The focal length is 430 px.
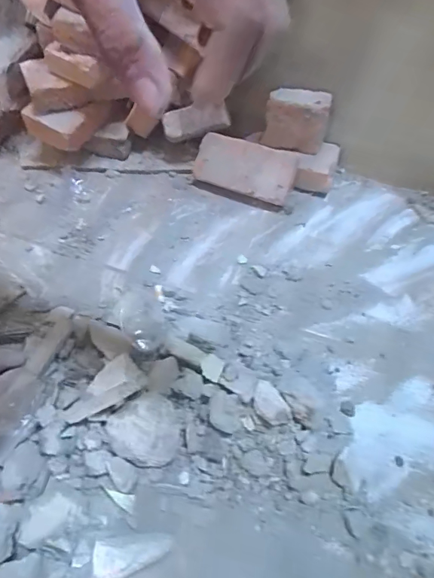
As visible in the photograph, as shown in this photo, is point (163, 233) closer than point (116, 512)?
No

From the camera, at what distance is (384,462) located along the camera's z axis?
19.48 inches

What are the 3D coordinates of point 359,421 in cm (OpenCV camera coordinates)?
(17.5, 16.3, 52.4)

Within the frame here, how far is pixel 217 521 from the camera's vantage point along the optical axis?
0.442 metres

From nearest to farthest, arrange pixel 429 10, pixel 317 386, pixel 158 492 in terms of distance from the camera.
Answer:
pixel 158 492 < pixel 317 386 < pixel 429 10

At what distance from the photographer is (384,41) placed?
669mm

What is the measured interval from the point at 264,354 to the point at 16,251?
41.3cm

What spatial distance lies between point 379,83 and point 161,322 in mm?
540

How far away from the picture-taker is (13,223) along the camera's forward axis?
0.698 meters

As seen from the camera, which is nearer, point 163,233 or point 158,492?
point 158,492

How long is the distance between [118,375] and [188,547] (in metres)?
0.185

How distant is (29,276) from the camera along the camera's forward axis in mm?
636

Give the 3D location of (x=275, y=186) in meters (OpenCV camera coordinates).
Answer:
(0.100, -0.176, 0.731)

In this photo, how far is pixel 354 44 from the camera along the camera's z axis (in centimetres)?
70.0

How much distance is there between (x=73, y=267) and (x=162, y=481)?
351 mm

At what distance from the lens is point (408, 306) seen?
2.087ft

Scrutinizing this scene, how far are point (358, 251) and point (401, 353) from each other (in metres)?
0.187

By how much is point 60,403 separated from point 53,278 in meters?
0.220

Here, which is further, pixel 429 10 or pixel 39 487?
pixel 429 10

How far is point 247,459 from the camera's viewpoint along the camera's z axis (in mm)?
461

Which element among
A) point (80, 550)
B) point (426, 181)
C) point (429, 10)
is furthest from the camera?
point (426, 181)

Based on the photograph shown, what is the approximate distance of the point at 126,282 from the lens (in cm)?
63.1

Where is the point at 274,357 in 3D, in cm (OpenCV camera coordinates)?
(7.3, 8.8, 54.4)
